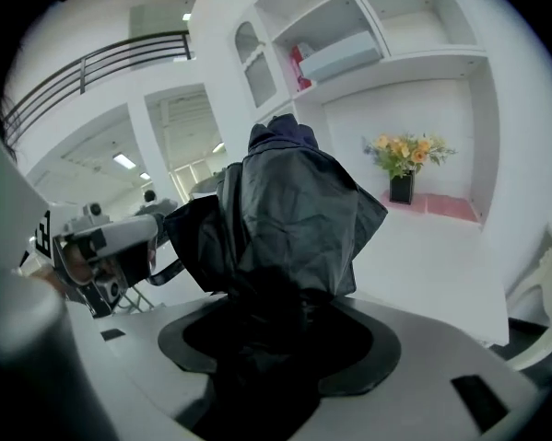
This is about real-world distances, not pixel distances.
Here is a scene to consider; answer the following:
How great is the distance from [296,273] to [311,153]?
0.074 m

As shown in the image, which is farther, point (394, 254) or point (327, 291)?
point (394, 254)

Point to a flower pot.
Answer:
(407, 159)

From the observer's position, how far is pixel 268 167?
0.258 ft

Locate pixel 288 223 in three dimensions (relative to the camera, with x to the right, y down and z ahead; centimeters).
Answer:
(0.7, 0.2, 7.8)

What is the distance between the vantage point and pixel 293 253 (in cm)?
7.7

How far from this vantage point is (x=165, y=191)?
1.313 m

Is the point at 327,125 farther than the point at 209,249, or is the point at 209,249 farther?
the point at 327,125

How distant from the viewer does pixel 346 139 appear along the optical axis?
1.977ft

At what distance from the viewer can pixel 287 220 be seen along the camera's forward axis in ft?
0.257

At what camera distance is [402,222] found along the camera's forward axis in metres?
0.355

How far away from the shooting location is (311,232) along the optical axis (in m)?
0.080

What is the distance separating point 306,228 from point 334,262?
2.8 centimetres

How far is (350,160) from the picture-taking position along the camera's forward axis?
2.109ft

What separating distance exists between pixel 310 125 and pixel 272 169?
0.655 metres

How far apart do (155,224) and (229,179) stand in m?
0.095

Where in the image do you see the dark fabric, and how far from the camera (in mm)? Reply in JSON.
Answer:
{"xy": [283, 219], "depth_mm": 78}

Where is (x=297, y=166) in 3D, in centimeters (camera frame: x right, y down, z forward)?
(1.2, -3.2, 7.8)

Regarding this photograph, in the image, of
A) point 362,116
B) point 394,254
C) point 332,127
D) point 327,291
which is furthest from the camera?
point 332,127
